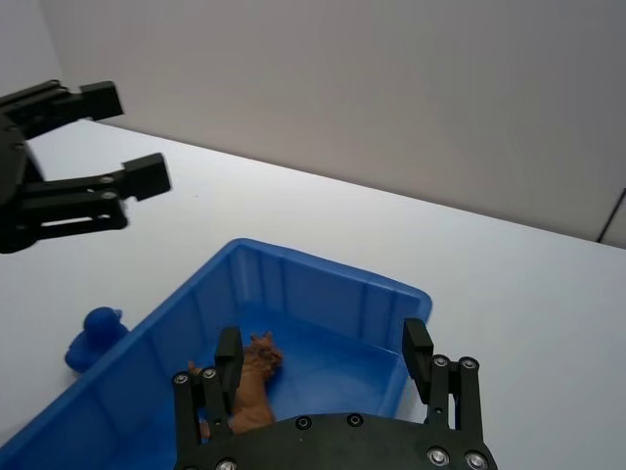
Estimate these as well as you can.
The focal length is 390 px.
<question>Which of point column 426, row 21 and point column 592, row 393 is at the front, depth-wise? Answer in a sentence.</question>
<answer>In this photo, of point column 426, row 21 and point column 592, row 393, the one closer to the camera is point column 592, row 393.</answer>
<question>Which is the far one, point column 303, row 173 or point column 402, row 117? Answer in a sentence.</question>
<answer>Between point column 303, row 173 and point column 402, row 117, the more distant from the lens is point column 303, row 173.</answer>
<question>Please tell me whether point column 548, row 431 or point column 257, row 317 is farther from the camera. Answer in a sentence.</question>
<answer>Seen from the camera, of point column 548, row 431 and point column 257, row 317 the further one is point column 257, row 317.</answer>
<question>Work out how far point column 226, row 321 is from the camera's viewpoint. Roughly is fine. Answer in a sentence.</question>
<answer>Judging by eye, point column 226, row 321 is 35 cm from the camera.</answer>
